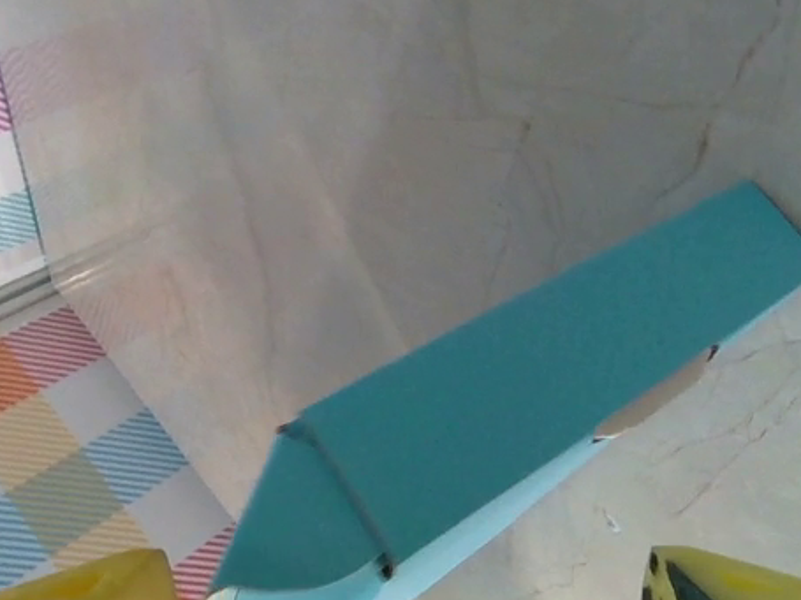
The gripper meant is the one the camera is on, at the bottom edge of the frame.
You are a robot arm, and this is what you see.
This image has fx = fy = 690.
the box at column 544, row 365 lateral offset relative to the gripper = right 25 mm
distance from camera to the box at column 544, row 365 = 125 mm
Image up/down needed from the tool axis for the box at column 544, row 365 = up
